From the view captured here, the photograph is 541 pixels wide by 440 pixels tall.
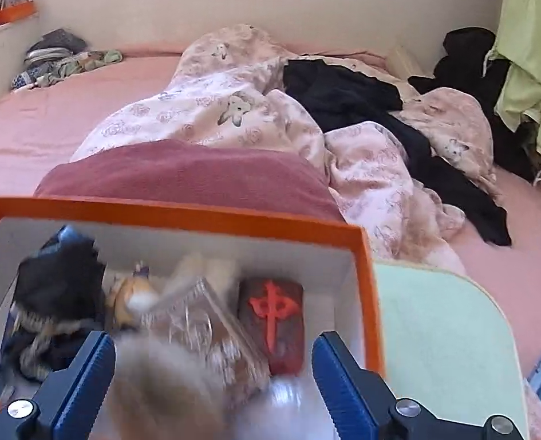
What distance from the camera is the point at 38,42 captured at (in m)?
1.054

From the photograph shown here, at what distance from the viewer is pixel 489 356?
0.206 m

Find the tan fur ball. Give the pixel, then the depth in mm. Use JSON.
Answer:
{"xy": [168, 392], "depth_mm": 126}

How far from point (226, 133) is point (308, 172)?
20.0 centimetres

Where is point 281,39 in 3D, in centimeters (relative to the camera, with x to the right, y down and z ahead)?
(6.2, -64.4, 114.6)

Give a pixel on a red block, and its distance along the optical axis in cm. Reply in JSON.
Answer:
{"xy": [273, 316], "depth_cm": 18.5}

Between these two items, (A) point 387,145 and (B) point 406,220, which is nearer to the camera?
(B) point 406,220

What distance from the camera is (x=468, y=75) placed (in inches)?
35.22

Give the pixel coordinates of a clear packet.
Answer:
(207,327)

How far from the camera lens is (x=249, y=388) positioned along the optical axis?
0.467 feet

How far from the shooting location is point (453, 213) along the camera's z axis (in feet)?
1.893

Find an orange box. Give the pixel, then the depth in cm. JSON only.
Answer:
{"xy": [156, 211], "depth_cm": 18.7}

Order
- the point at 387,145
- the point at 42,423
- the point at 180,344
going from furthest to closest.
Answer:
the point at 387,145 → the point at 180,344 → the point at 42,423

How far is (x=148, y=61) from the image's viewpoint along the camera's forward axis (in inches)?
44.66

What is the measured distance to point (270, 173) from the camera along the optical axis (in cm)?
34.3

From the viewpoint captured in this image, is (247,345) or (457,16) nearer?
(247,345)

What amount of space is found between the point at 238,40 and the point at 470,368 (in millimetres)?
1039

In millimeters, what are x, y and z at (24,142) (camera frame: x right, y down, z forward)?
(-629, -220, 745)

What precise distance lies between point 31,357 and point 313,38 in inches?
49.56

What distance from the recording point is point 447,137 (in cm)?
65.4

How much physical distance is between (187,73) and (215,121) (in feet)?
1.247

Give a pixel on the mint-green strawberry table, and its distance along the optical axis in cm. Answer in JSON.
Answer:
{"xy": [443, 350], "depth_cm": 20.8}
